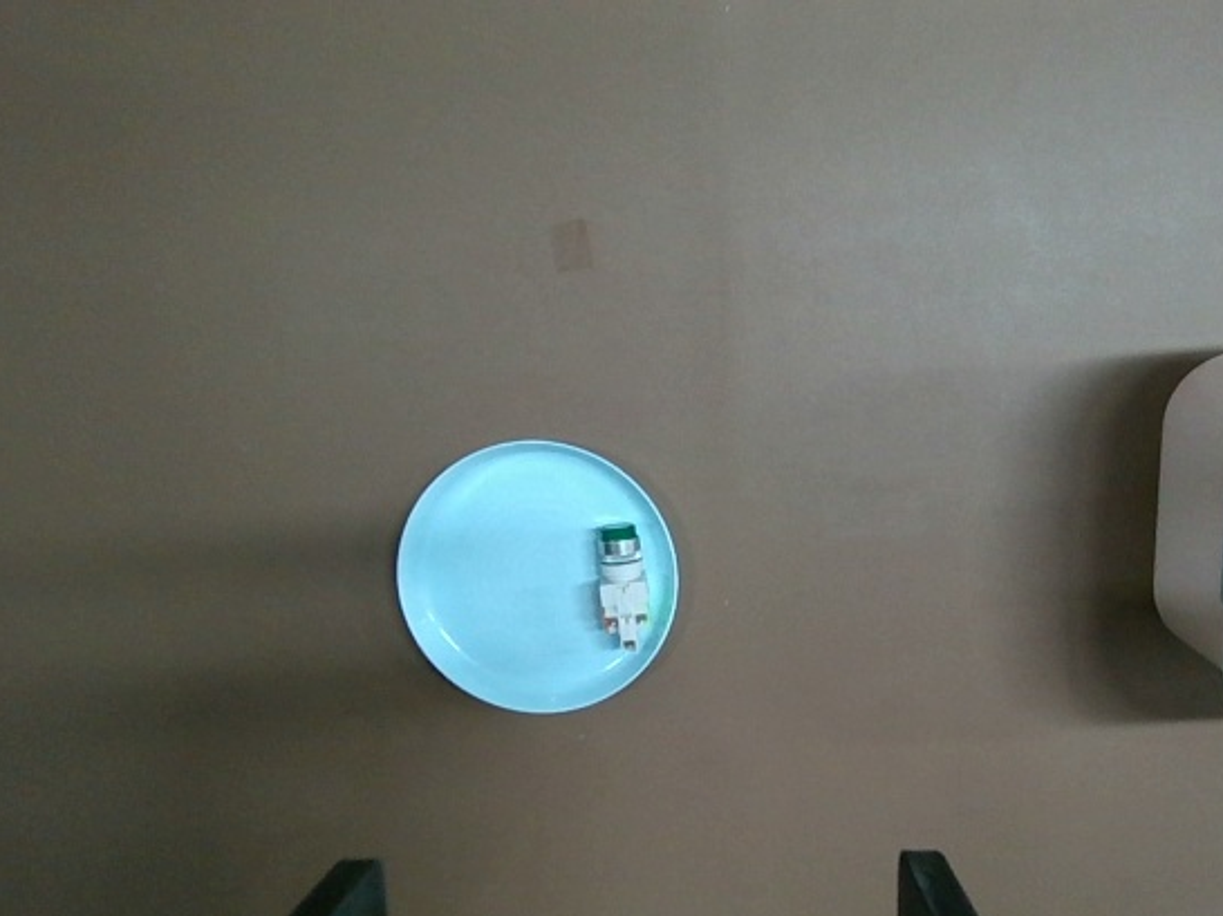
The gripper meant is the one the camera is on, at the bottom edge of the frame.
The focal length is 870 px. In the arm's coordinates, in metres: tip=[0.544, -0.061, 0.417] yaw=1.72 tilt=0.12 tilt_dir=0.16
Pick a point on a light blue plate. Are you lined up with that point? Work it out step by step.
Light blue plate: pixel (498, 569)
Where the gripper would land: (684, 506)
Offset right in the picture ≈ -0.125 m
Offset up in the picture ≈ -0.038 m
Picture right, in the arm's axes = (cos(yaw), sin(yaw)) = (cos(1.72), sin(1.72)) = (-0.149, 0.989)
Picture up, in the arm's axes = (-sin(yaw), cos(yaw)) = (-0.989, -0.149)
Move = offset right × picture right + offset up × picture up = -0.125 × (-0.149, 0.989) + (-0.038) × (-0.989, -0.149) = (0.056, -0.118) m
New position = tip + move = (0.544, -0.061) + (0.056, -0.118) = (0.600, -0.179) m
Distance to move = √(0.056² + (-0.118)²) = 0.131 m
Lined up (within 0.02 m)? 0.131 ≥ 0.02, so no
